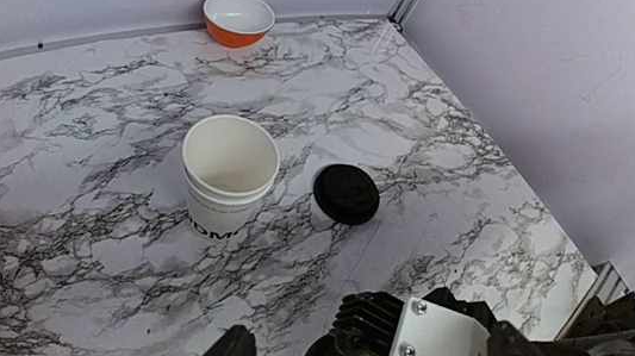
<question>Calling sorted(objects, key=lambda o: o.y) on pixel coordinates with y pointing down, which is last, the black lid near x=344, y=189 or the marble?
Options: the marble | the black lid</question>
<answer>the marble</answer>
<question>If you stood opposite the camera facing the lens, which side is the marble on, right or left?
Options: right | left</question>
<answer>right</answer>
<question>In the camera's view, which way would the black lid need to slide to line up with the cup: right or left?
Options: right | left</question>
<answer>left</answer>
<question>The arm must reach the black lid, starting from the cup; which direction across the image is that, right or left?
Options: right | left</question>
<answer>right</answer>
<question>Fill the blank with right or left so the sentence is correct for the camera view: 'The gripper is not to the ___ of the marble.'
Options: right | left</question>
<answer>left</answer>
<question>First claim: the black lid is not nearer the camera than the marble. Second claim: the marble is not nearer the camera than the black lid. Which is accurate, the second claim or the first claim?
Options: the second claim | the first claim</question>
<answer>the first claim</answer>
